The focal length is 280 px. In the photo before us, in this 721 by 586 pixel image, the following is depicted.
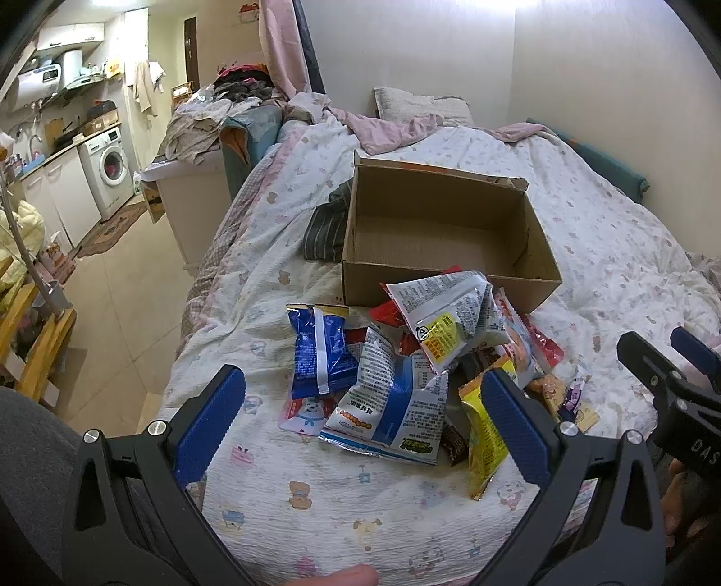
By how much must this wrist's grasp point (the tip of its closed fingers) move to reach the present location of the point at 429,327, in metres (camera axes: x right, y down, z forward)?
(0.056, -0.003, 0.096)

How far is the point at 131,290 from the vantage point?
1.061 m

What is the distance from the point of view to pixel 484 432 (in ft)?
0.557

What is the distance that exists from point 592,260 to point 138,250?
6.874 feet

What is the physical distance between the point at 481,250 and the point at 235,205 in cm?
48.8

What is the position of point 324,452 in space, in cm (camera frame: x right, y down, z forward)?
(-3.4, 14.8, 21.9)

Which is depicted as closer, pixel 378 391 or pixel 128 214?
pixel 378 391

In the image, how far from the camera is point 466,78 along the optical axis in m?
1.373

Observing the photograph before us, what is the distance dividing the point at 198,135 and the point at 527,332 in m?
0.963

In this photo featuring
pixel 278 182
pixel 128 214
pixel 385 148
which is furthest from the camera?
pixel 128 214

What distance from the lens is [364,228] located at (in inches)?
17.93

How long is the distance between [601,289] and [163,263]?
1734 mm

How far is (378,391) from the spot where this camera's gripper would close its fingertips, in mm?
96

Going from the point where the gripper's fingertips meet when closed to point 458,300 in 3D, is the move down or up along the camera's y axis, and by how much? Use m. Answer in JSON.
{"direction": "up", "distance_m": 0.025}

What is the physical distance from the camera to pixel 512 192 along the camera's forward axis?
0.387m

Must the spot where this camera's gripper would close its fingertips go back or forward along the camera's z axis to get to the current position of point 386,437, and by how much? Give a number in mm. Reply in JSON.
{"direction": "forward", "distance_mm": 77}

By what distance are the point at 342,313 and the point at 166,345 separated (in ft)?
3.020

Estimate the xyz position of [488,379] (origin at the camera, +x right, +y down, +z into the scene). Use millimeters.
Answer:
(52, 37, 101)

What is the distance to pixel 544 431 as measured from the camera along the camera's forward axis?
0.062 meters

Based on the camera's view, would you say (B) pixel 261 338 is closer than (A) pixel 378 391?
No

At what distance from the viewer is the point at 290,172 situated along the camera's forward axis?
1.800 feet

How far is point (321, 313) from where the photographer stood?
0.958ft

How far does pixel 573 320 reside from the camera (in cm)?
34.2

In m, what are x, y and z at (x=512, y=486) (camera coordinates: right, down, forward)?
(0.135, 0.177, 0.176)

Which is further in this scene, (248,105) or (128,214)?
(128,214)

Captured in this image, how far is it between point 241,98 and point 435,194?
802mm

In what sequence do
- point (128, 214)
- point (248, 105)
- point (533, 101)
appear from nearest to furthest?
point (248, 105) < point (533, 101) < point (128, 214)
